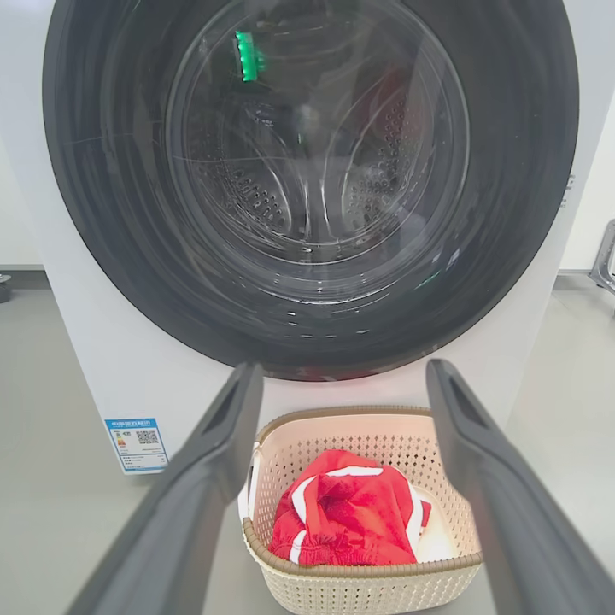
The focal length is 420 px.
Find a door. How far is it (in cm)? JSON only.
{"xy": [312, 187], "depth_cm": 45.3}
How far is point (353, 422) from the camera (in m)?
0.558
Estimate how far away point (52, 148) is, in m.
0.349
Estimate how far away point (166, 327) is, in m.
0.435
